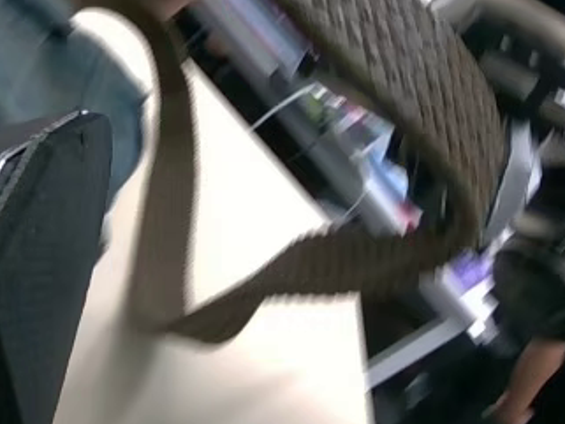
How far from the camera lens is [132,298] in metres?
0.303

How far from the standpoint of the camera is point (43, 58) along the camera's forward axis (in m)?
0.301

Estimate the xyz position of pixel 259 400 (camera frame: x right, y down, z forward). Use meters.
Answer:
(-0.011, 0.088, 0.340)

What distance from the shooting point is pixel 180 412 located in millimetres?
286

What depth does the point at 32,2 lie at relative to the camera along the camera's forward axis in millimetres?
307

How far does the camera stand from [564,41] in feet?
0.709

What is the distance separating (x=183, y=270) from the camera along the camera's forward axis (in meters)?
0.320

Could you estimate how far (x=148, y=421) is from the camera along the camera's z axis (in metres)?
0.268

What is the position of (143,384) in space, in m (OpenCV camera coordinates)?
(-0.054, 0.066, 0.278)

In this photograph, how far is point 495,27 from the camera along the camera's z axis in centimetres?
22.1

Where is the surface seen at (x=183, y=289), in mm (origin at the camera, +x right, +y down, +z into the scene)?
(-44, 34, 315)

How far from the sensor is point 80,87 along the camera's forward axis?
0.317 meters
